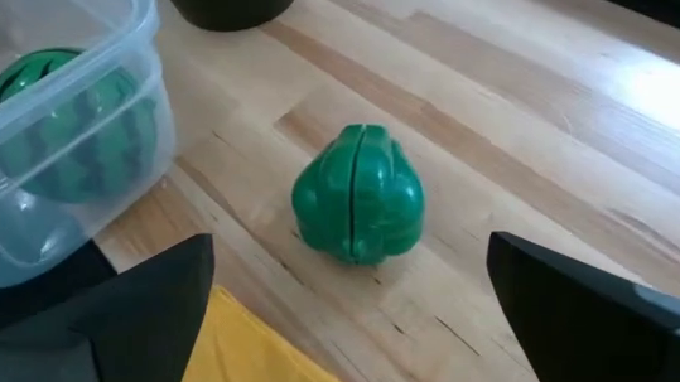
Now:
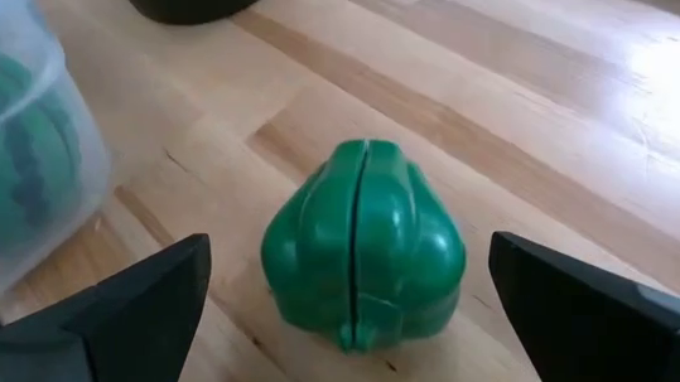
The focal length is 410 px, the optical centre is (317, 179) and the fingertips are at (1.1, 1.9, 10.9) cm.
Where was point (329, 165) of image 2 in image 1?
[337, 141]
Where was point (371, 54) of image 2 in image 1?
[370, 59]
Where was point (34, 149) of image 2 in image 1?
[138, 127]
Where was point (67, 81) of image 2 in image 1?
[160, 84]
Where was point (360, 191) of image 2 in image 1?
[357, 157]
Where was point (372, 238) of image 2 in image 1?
[364, 186]
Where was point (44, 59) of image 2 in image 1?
[150, 72]
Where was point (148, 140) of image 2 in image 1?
[199, 122]
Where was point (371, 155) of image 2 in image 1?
[366, 135]
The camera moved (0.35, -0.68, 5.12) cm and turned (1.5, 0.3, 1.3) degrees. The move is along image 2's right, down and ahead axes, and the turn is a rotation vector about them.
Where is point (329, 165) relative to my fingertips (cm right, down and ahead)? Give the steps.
In image 1: (337, 141)
Lens distortion: small
With the camera's turn undone = (337, 141) rotated by (-1.5, -0.3, -1.3) degrees = (334, 151)
Disparity in y = 151 - 165 = -14 px
Pixels from centre = 151 - 179 = -28 px
Depth = (focal length * move down - pixels from centre * move ahead) / disparity = (410 * (-0.68) - (-28) * 5.12) / (-14) = (-278.8 - (-143.36)) / (-14) = -135.44 / (-14) = 9.7 cm
Right of the camera = (x - centre x) * depth / focal length = (329 - 317) * 9.7 / 410 = 0.3 cm
Down from the camera = (y - centre y) * depth / focal length = (165 - 179) * 9.7 / 410 = -0.3 cm
From the fingertips = (right, down, depth) - fingertips = (0.3, -0.3, 9.7) - (1.1, 1.9, 10.9) = (-0.8, -2.2, -1.2) cm
Between the fingers? no
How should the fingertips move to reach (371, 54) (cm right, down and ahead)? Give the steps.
In image 1: (370, 59)
Lens distortion: small
With the camera's turn undone = (370, 59) rotated by (-1.5, -0.3, -1.3) degrees = (365, 70)
Disparity in y = 70 - 54 = 16 px
Pixels from centre = 70 - 179 = -109 px
Depth = (focal length * move down - pixels from centre * move ahead) / disparity = (410 * (-0.68) - (-109) * 5.12) / 16 = (-278.8 - (-558.08)) / 16 = 279.28 / 16 = 17.5 cm
Right of the camera = (x - centre x) * depth / focal length = (371 - 317) * 17.5 / 410 = 2.3 cm
Down from the camera = (y - centre y) * depth / focal length = (54 - 179) * 17.5 / 410 = -5.3 cm
From the fingertips = (right, down, depth) - fingertips = (2.3, -5.3, 17.5) - (1.1, 1.9, 10.9) = (1.2, -7.2, 6.6) cm
Between the fingers? no
